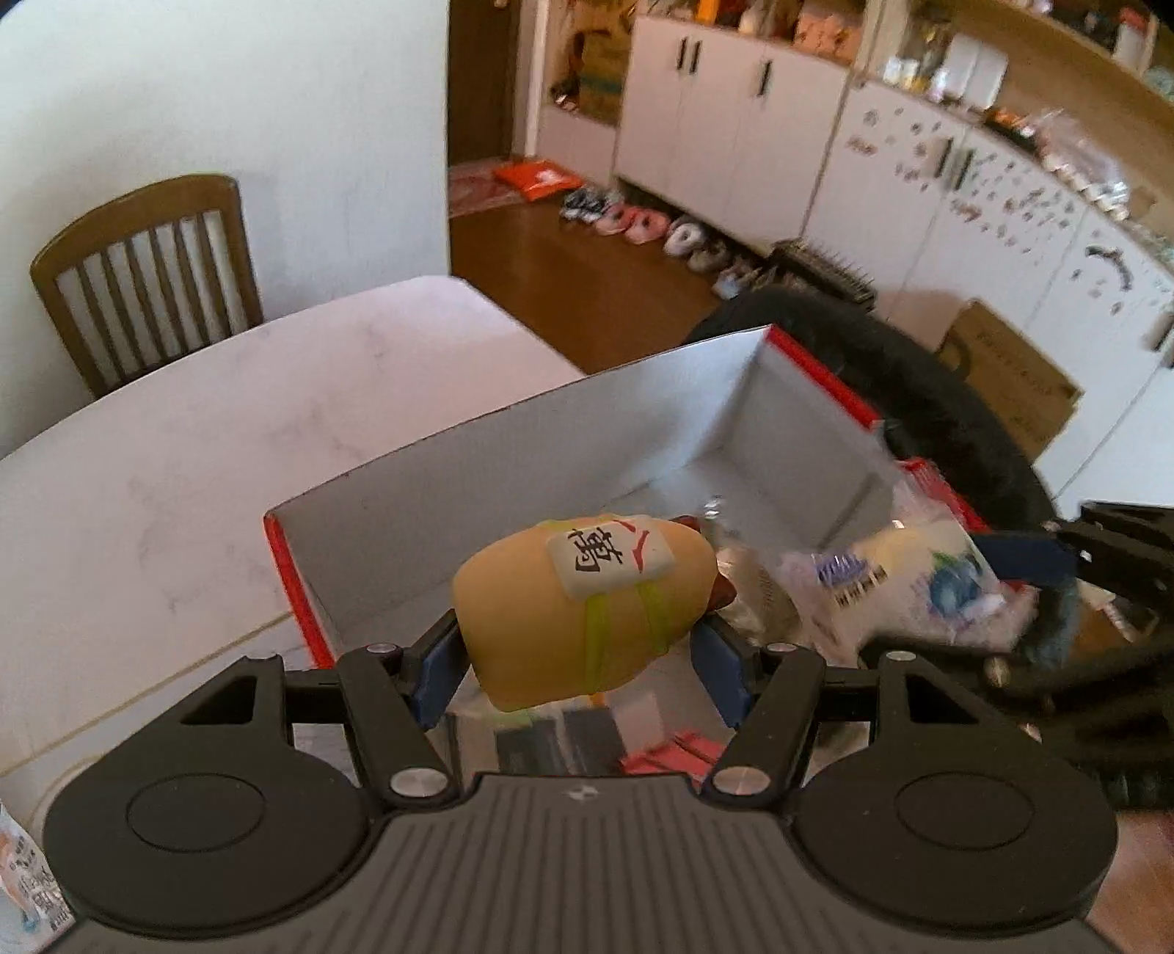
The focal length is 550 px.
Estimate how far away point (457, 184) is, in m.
2.38
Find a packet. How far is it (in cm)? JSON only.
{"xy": [902, 588], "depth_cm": 13.5}
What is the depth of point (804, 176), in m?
1.52
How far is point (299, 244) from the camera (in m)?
0.94
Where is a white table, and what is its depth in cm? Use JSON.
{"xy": [183, 475], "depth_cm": 31.3}
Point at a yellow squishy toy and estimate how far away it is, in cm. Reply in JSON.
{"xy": [587, 602], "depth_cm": 11.0}
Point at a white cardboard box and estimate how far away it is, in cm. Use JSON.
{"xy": [514, 454], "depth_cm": 24.7}
